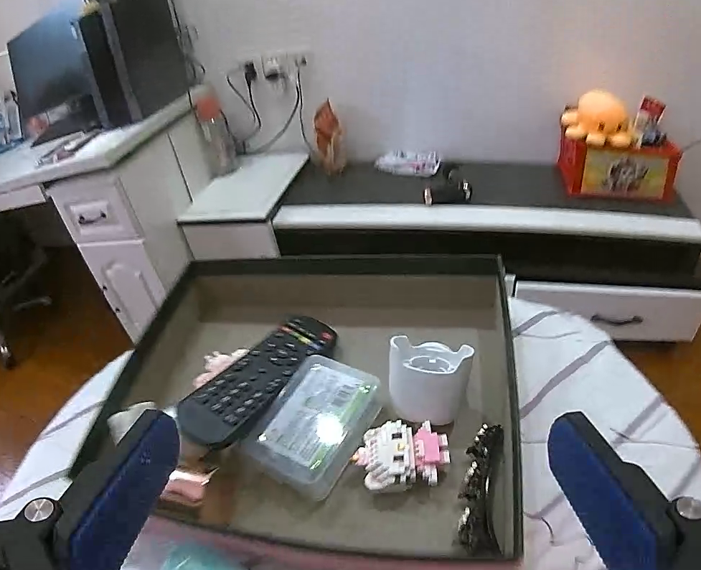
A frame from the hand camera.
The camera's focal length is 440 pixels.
- i need the depth for the spot at pixel (158,181)
(Unit: inches) Round it.
= 45
- What's the as-the-crow-flies distance from the spot at pixel (96,258) to the spot at pixel (546,569) (inches)? Round it.
= 53
- Depth of the spot at pixel (96,258) minus depth of the spot at pixel (443,290) (inches)? Round it.
= 32
- How much distance separates the camera from the spot at pixel (479,212) (inches)? Round it.
= 42
- The spot at pixel (546,569) or the spot at pixel (303,208): which one is farther away from the camera?
= spot at pixel (303,208)
- If I drew a straight line from the spot at pixel (502,71) to the spot at pixel (479,212), how long would it be (inches)? Round it.
= 18
- Work out how far the spot at pixel (502,71) is from the camera's viewpoint. (Unit: inches) Round it.
= 44
